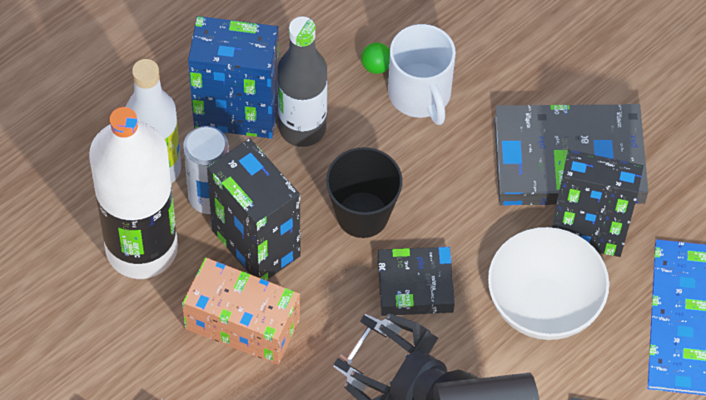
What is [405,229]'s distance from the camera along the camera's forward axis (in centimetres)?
279.6

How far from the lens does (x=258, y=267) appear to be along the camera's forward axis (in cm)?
271.5

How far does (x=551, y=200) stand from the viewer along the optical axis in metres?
2.806

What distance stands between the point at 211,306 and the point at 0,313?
0.880ft

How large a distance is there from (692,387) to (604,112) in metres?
0.372

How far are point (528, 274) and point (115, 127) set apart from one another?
0.569 metres

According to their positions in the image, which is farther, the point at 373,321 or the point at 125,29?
the point at 125,29

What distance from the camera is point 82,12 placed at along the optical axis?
2935mm

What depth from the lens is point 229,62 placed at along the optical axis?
2.710m

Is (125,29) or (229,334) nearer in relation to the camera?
(229,334)

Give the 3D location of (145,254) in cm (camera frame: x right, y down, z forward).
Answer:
(-24.6, 6.5, 270.3)

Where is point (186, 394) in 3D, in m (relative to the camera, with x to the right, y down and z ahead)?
(-0.197, 0.229, 2.689)

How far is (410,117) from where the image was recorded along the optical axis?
9.417ft

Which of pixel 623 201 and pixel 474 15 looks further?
pixel 474 15

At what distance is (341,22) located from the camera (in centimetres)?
293.5

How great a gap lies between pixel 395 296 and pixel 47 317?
0.418 meters

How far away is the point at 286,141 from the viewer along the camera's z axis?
2.850 meters
